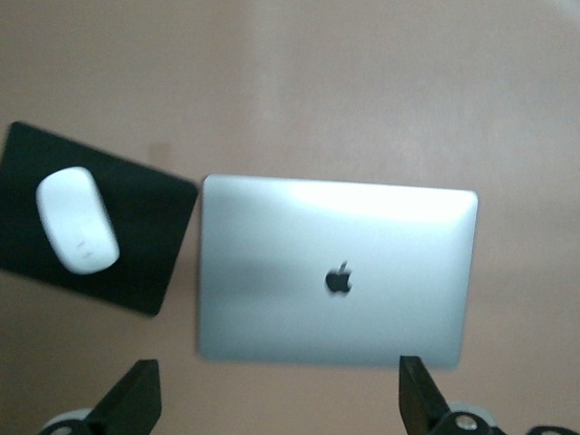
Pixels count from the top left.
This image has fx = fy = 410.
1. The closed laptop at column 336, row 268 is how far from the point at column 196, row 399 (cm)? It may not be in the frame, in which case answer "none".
22.5cm
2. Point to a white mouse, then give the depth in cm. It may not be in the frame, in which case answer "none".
column 77, row 219, 42.8cm
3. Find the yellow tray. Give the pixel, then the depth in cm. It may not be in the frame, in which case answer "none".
none
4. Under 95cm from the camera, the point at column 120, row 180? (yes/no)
yes
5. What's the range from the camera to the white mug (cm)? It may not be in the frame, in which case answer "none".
none
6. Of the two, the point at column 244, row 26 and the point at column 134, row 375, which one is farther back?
the point at column 244, row 26
